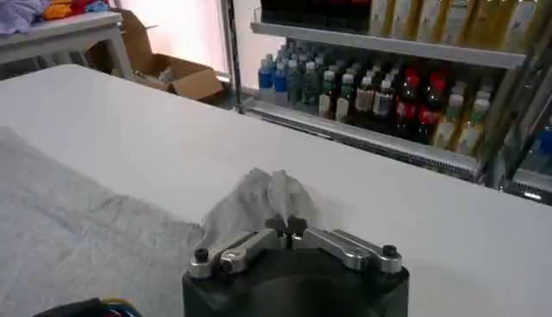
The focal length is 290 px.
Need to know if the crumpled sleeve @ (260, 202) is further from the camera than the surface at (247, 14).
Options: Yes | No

No

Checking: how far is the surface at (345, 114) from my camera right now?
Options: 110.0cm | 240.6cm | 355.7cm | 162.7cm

110.0cm

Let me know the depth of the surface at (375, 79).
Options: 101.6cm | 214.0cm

101.6cm

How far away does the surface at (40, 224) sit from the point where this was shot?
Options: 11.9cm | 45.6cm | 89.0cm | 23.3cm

23.3cm

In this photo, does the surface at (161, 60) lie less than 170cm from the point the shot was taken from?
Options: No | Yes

No

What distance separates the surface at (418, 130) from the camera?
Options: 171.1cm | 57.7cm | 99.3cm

99.3cm

